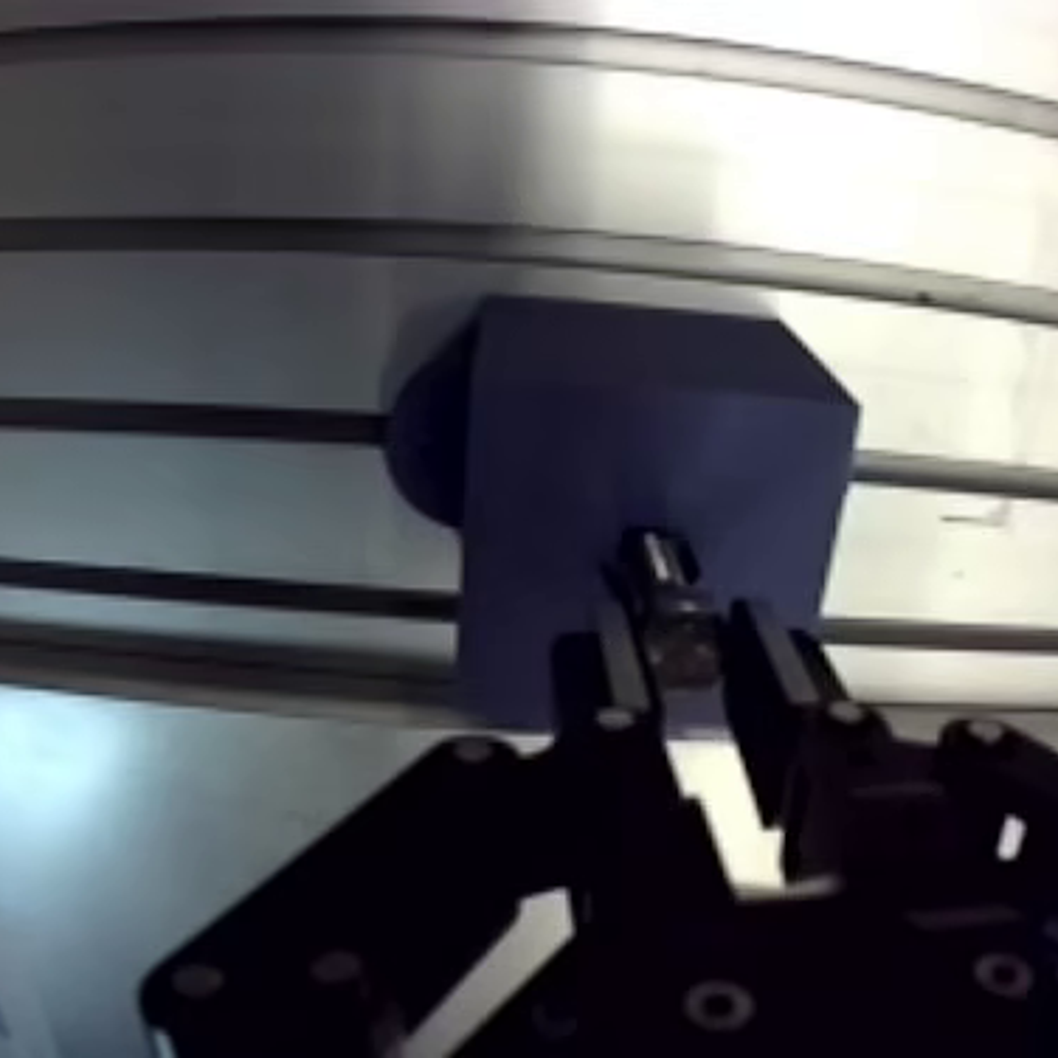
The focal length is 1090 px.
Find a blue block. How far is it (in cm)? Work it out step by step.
Position in the image: (645, 451)
Edges: (458, 531), (854, 404)
Size in pixels = sqrt((854 - 458)^2 + (531 - 404)^2) = 416 px
True size ≈ 8.1 cm
Distance from the camera = focal length * true size / size in pixels = 1090 * 8.1 / 416 = 21.2 cm
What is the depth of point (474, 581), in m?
0.214
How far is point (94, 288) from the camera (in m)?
0.260
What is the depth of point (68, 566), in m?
0.297
